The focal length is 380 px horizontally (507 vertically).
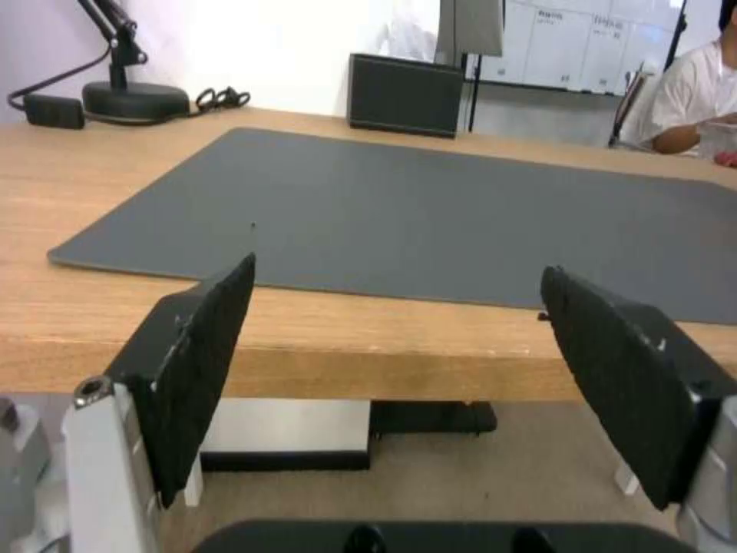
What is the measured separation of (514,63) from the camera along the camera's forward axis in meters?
2.729

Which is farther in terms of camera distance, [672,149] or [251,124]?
[672,149]

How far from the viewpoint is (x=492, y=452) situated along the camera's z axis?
1217 millimetres

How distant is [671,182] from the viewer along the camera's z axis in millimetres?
583

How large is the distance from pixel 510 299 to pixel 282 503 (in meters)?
0.972

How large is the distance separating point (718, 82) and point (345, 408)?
85.72 inches

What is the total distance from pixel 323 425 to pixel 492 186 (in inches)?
31.54

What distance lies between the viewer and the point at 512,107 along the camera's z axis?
9.878 feet

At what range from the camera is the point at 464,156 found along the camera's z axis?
0.564 metres

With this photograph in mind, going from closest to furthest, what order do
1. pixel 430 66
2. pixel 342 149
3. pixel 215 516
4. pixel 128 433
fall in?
1. pixel 128 433
2. pixel 342 149
3. pixel 430 66
4. pixel 215 516

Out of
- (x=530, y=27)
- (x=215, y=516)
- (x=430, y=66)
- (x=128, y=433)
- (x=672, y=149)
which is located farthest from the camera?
(x=530, y=27)

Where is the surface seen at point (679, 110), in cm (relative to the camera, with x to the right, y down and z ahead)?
(155.1, -62.9, 183.3)

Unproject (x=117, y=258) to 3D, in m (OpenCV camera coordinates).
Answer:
(-0.153, -0.009, 0.226)

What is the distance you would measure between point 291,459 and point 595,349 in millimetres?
1100

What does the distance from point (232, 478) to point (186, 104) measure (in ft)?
2.635

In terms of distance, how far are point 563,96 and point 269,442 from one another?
3092 millimetres

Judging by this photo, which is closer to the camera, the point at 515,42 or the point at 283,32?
the point at 283,32

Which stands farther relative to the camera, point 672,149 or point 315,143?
point 672,149

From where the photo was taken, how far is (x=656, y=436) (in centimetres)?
8.0

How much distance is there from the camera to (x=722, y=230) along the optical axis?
40.0 cm

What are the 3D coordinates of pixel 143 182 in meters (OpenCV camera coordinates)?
(-0.205, -0.066, 0.337)

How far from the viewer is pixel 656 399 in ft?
0.263

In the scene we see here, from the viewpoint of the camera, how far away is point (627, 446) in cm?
8.9
